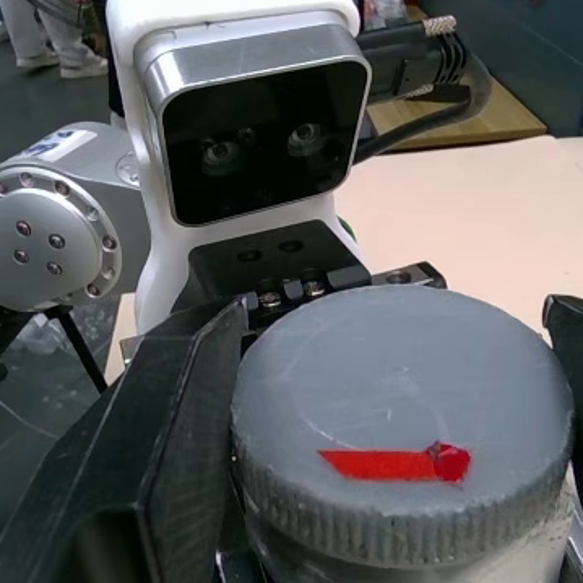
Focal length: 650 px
the lid camera distance - 3.5 inches
true width of the lid - 1.7 inches
